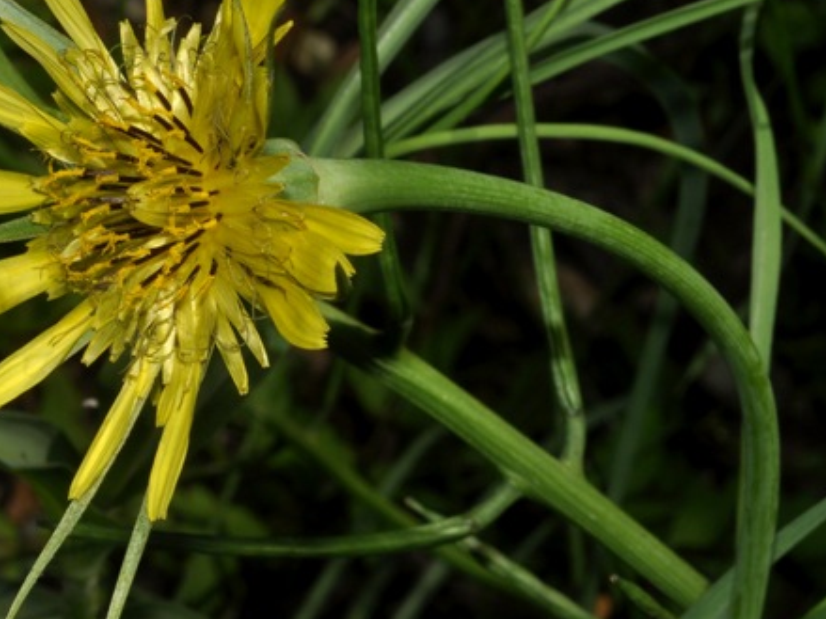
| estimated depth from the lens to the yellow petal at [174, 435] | 188mm |
